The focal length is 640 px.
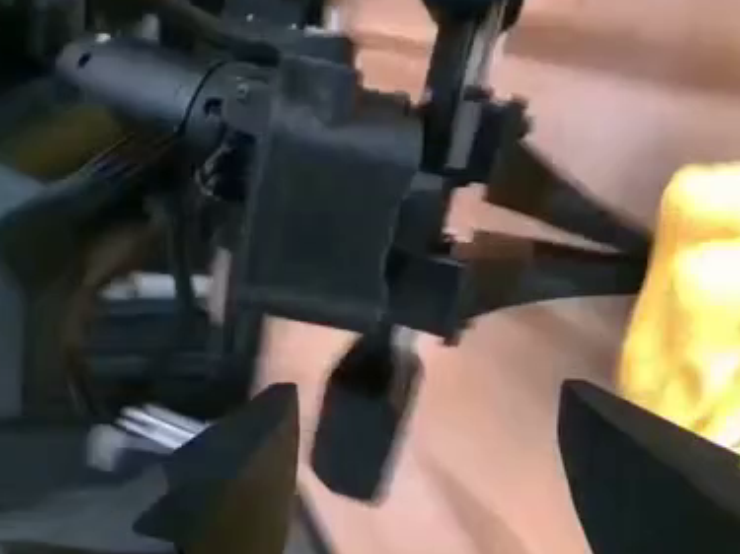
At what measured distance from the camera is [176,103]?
15.2 cm

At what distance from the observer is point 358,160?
0.430ft

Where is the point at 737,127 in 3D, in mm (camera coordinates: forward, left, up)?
(188, -108, 44)

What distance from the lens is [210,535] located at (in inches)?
2.49

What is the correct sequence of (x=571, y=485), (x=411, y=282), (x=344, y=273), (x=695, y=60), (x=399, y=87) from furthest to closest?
(x=399, y=87) > (x=695, y=60) > (x=411, y=282) > (x=344, y=273) > (x=571, y=485)

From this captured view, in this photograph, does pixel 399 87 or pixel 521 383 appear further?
pixel 399 87

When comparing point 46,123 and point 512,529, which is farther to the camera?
point 512,529

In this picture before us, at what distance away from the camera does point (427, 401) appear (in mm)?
324

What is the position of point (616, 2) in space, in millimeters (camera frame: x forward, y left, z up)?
(230, -88, 98)

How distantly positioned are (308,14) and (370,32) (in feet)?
0.252

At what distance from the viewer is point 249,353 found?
55.7 centimetres

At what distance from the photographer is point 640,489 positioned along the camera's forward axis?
0.077m

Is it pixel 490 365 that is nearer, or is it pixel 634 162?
pixel 634 162

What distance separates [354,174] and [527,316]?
0.498ft

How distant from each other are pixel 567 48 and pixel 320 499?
322 millimetres

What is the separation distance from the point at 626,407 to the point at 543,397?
0.543ft

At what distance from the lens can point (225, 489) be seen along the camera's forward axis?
68 millimetres

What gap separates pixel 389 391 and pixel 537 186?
0.252 feet

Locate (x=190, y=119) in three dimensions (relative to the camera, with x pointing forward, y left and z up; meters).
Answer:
(0.152, 0.042, 0.037)

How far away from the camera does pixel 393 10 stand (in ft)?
1.226

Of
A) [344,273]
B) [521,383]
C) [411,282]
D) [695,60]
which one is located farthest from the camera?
[521,383]

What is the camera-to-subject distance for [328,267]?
13.9cm

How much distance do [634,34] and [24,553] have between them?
0.785ft
